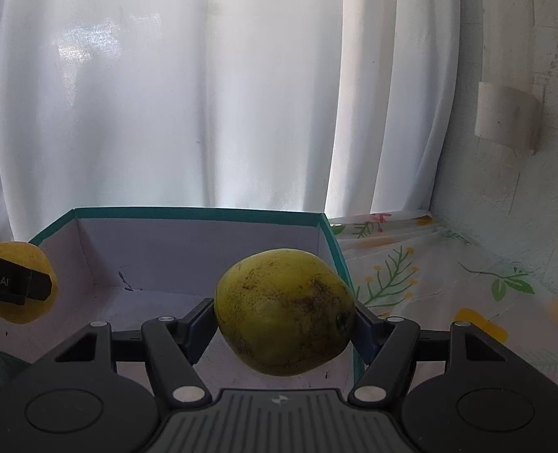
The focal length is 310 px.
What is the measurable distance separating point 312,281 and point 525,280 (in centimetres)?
42.7

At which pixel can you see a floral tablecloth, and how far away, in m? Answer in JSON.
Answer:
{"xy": [460, 283], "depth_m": 0.359}

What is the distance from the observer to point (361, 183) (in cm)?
48.2

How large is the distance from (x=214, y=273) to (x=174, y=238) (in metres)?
0.058

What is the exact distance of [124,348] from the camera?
0.264 feet

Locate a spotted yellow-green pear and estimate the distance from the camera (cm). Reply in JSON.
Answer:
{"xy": [283, 308], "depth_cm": 10.1}

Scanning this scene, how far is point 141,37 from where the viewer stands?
0.962 ft

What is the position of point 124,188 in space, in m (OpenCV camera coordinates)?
(-0.213, -0.052, 0.384)

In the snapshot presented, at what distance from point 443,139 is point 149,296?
0.517m

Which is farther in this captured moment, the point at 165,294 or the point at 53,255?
the point at 165,294

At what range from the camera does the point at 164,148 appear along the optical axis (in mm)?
374

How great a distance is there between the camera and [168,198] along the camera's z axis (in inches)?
16.12

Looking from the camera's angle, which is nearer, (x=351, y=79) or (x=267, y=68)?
(x=267, y=68)

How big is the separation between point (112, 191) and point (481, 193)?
572mm

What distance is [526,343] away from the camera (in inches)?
9.79

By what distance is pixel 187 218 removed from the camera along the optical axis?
301 mm

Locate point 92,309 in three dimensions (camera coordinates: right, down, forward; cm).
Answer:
(-21.6, 9.6, 29.9)

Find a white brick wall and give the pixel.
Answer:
[543,160]

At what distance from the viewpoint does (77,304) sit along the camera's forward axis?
0.979ft

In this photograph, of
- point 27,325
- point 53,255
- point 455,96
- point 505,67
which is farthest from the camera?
point 455,96
